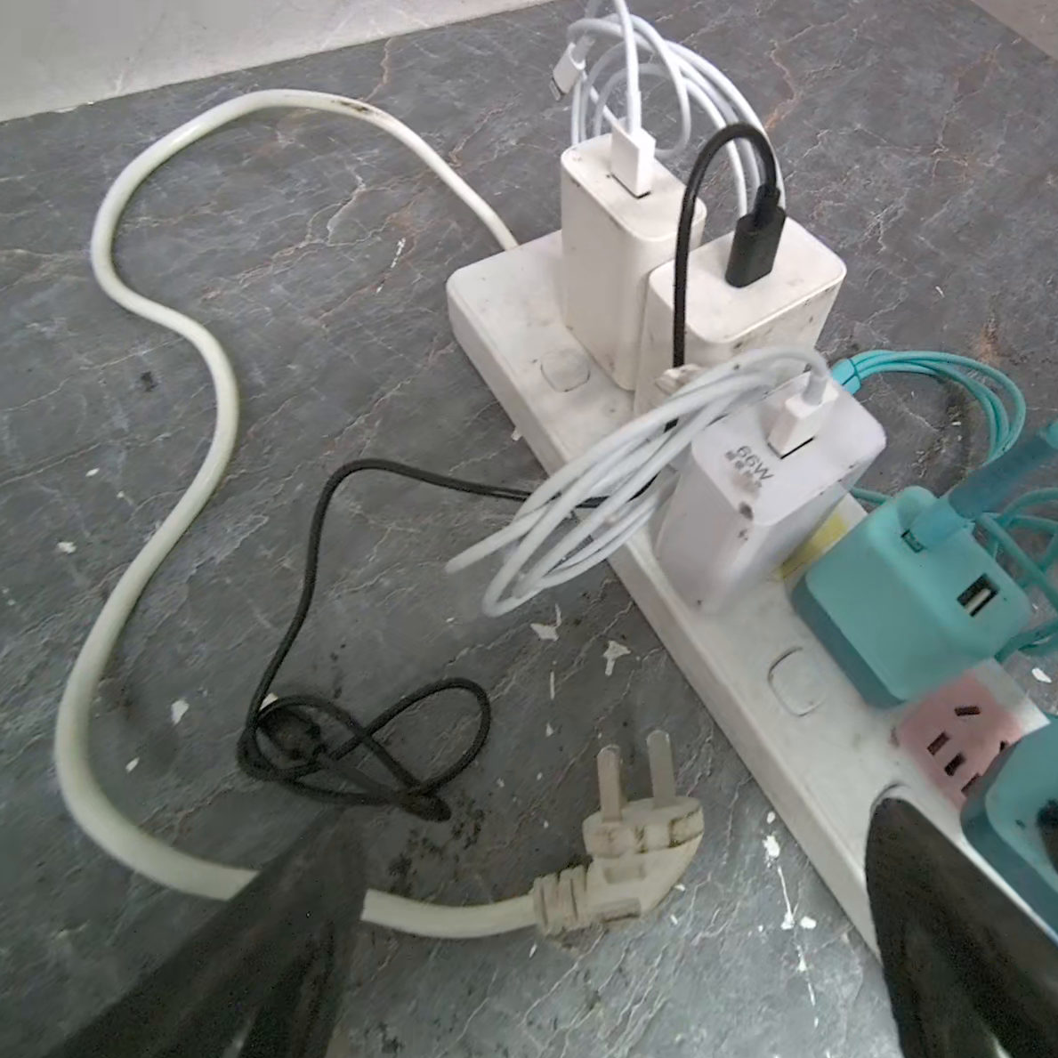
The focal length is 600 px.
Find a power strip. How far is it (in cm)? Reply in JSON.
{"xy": [811, 739], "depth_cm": 16.9}
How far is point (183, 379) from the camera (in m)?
0.233
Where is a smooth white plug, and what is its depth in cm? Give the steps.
Position in the image: (646, 835)
Opposite edges: (585, 823), (684, 871)
Span in pixels = √((684 - 585)² + (871 - 823)²) = 110 px
Real span ≈ 3.0 cm
Distance = focal length · real span / span in pixels = 600 · 3.0 / 110 = 16.4 cm
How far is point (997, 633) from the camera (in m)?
0.140
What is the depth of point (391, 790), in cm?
17.5
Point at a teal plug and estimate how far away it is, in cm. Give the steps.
Position in the image: (913, 613)
Opposite edges: (835, 660), (981, 546)
Span in pixels = √((981 - 835)² + (660 - 546)²) = 185 px
Real span ≈ 4.9 cm
Distance = focal length · real span / span in pixels = 600 · 4.9 / 185 = 15.9 cm
